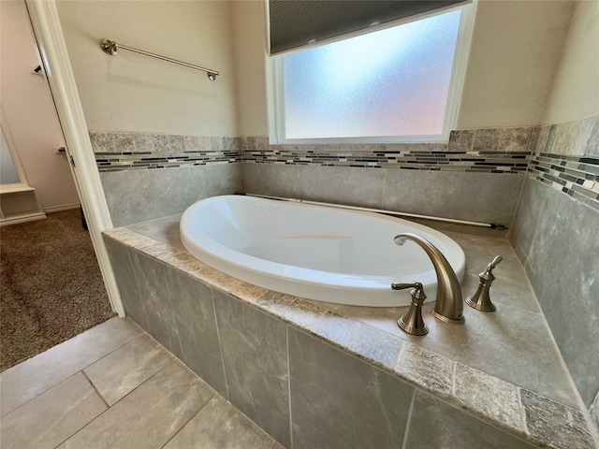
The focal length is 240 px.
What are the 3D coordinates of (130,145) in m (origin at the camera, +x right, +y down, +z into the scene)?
(-0.98, -0.46, 1.38)

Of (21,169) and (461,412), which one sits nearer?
(461,412)

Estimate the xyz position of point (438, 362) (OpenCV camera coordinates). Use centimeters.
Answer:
(30, 30, 51)

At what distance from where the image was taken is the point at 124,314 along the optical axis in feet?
4.64

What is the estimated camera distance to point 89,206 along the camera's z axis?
1.25 metres

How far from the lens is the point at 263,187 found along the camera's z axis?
200 cm

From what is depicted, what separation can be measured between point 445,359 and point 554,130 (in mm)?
975

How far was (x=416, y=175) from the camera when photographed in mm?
1338

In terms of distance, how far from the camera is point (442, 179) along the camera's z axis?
50.3 inches

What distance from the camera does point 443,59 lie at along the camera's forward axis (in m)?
1.22

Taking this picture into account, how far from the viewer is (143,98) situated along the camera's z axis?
1.40 m

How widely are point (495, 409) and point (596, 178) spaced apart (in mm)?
582

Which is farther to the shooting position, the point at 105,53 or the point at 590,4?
the point at 105,53

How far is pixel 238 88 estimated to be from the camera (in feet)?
6.18

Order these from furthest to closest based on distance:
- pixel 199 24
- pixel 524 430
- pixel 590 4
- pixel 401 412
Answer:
pixel 199 24, pixel 590 4, pixel 401 412, pixel 524 430

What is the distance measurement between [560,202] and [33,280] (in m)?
2.98

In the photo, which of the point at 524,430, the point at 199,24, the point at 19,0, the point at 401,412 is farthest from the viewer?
the point at 19,0

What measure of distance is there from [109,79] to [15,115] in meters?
3.01

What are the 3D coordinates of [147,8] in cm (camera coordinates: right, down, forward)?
(-84, -120, 131)

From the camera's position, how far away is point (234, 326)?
2.54ft

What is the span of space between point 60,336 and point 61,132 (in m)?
1.06

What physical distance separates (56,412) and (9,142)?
3.69m

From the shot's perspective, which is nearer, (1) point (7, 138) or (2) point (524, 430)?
(2) point (524, 430)
